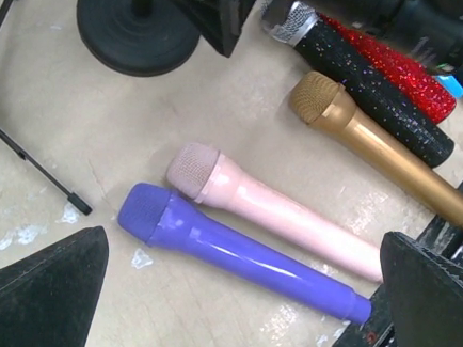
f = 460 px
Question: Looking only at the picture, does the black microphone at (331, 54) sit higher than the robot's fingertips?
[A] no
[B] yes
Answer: [B]

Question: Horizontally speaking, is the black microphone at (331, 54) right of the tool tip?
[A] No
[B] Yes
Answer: [B]

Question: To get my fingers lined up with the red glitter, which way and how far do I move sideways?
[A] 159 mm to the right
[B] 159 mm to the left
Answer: [A]

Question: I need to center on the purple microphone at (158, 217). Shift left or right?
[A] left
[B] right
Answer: [A]

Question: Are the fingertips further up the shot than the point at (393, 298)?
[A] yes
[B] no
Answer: [A]

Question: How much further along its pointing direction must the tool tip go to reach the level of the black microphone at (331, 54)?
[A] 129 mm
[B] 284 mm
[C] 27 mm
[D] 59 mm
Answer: [B]

